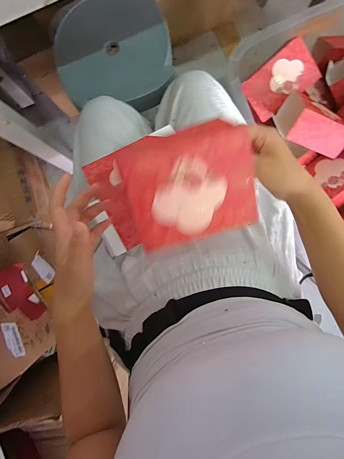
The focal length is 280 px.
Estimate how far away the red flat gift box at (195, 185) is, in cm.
27.5
